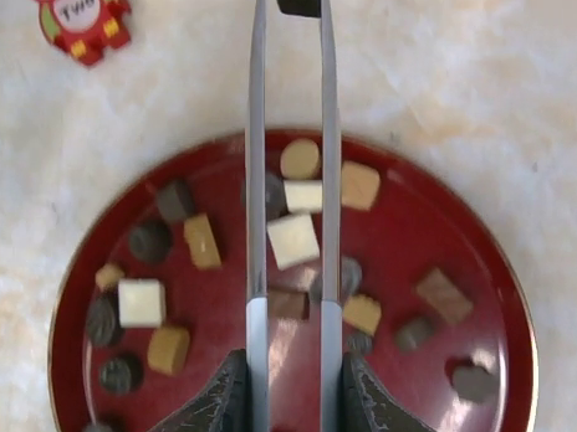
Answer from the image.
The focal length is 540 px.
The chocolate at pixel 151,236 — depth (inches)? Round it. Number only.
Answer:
13
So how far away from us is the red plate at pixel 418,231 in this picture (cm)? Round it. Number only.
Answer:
34
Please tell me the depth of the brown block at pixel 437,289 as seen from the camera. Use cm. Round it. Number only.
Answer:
32
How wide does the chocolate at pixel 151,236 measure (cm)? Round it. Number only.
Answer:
3
